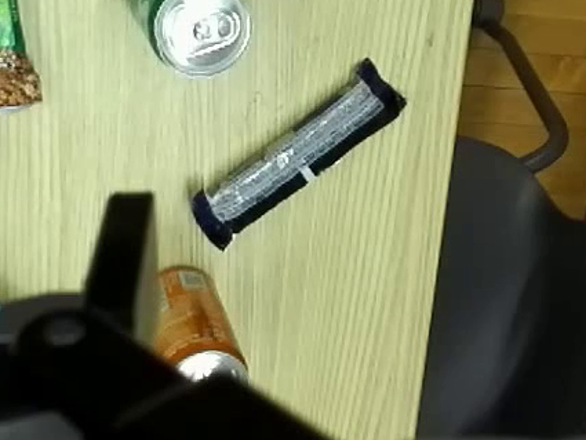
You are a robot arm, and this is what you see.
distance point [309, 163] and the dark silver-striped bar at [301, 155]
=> 0.9 cm.
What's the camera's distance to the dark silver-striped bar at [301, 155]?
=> 67.9 cm.
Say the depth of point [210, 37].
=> 52.4 cm.
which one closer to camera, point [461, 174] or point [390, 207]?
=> Point [390, 207].
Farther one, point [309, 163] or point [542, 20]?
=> Point [542, 20].
